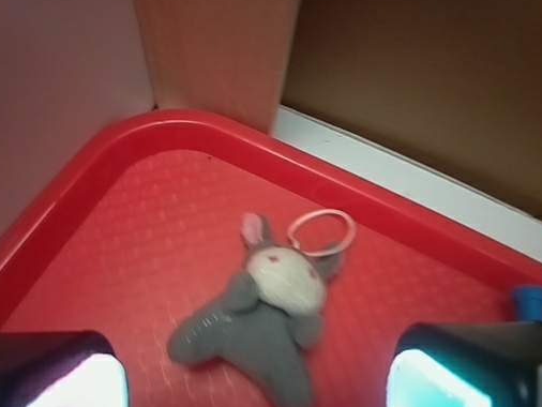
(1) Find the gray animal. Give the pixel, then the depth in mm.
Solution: [260, 327], 130 millimeters
